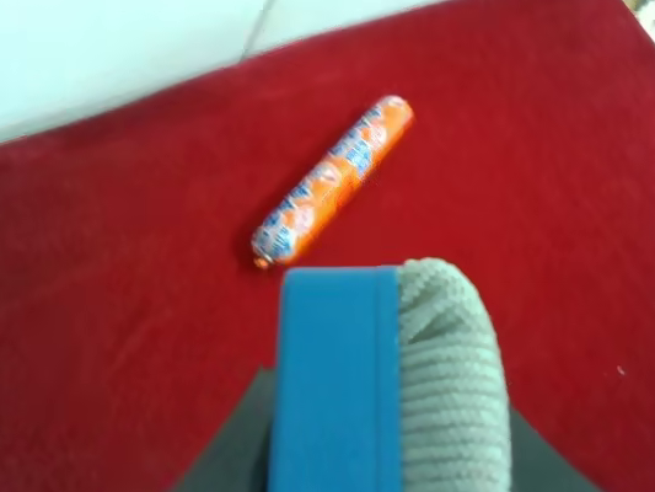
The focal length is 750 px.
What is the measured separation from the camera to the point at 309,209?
44.2 cm

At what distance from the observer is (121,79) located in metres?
0.462

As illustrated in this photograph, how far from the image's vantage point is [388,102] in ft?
1.685

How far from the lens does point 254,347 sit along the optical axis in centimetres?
41.6

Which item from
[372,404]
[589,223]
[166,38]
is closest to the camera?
[372,404]

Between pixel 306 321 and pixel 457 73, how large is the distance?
1.758ft

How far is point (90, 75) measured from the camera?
44.4cm

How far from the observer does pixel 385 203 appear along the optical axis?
0.501 meters

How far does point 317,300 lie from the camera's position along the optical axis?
0.089 m

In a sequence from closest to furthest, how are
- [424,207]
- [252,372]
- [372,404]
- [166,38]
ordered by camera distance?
[372,404] → [252,372] → [166,38] → [424,207]

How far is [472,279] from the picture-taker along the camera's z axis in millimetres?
503

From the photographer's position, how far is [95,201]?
0.418 m

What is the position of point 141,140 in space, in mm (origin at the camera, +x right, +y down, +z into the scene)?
(-110, -62, 448)

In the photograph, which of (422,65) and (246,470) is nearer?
(246,470)

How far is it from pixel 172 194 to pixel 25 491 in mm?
176

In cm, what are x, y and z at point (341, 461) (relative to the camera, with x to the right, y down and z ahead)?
(0.1, 2.3, 8.0)

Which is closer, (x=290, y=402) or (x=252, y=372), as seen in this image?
(x=290, y=402)

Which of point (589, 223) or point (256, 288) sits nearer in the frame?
point (256, 288)

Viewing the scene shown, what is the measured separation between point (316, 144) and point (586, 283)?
0.222 meters

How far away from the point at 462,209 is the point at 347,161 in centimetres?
10.4

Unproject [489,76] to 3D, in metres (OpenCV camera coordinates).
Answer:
(0.131, -0.137, 0.606)
